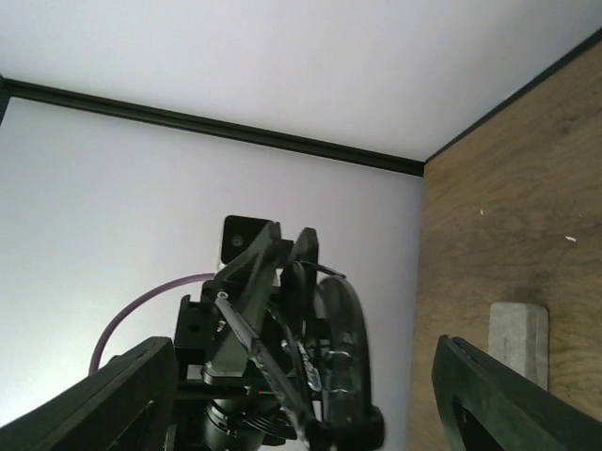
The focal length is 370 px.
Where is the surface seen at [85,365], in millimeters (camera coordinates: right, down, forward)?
(-431, 283, 731)

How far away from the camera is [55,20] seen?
22.90 inches

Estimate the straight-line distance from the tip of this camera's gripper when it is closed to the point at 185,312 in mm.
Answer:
154

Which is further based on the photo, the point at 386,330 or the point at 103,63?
the point at 386,330

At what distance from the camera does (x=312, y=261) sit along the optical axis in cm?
17.8

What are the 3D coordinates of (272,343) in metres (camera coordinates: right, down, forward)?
(-0.015, 0.067, 0.209)

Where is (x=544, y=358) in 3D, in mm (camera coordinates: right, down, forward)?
(292, 159, 432)

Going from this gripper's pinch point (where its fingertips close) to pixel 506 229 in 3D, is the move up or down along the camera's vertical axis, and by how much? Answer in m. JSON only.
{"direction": "up", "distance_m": 0.028}

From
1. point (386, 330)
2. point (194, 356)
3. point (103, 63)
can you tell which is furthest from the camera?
point (386, 330)

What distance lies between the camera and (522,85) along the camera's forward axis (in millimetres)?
585

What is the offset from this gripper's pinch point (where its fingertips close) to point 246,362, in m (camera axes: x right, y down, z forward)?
(-0.029, 0.038, 0.100)

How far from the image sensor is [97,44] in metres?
0.628

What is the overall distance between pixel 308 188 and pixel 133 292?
451mm

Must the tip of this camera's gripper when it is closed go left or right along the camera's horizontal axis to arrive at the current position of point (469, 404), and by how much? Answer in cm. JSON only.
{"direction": "right", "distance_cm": 3.6}

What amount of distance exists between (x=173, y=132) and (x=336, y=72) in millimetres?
420

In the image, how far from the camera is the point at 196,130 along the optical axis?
2.750 ft

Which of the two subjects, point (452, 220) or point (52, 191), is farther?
point (52, 191)

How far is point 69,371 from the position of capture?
72.6 centimetres

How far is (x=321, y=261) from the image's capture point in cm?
84.2

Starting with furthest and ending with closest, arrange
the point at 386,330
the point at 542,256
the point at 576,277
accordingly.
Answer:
the point at 386,330 > the point at 542,256 > the point at 576,277

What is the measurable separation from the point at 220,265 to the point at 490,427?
0.210m

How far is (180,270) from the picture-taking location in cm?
79.2

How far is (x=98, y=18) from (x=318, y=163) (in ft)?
1.686

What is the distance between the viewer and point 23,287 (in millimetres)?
743

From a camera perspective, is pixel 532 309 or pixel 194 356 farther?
pixel 532 309

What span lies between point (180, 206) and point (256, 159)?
20.5cm

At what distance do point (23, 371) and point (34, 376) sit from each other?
22 mm
